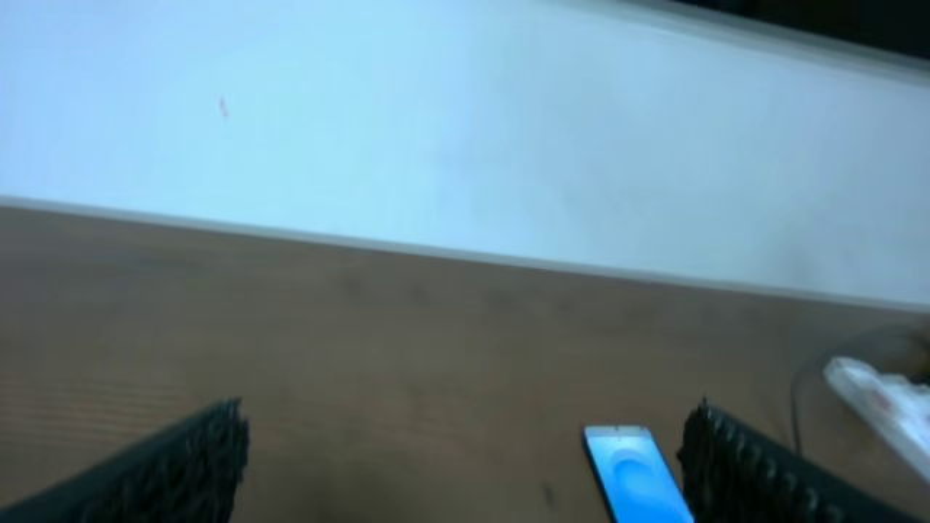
In the gripper's forward direction, the gap from the tips to the phone seen at [641, 491] measures 22 cm.
Seen from the wrist camera, the phone seen at [641, 491] sits off the gripper axis vertically, at 30 cm down.
For the fingers to line up with the phone seen at [641, 491], the hand should shift 16 cm to the right.
